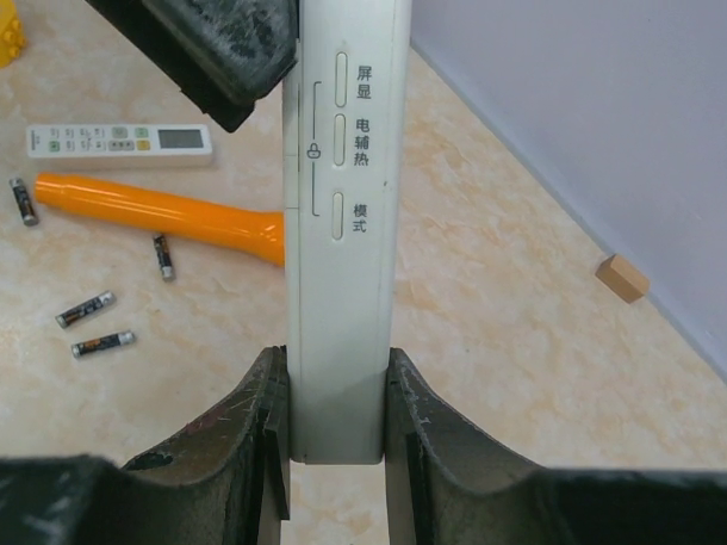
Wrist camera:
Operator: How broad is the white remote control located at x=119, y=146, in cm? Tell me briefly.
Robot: That'd be about 3.9cm.
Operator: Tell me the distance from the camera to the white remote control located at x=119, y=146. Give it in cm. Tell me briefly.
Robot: About 44.3cm from the camera.
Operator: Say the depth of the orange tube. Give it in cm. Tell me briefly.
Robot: Approximately 42.7cm.
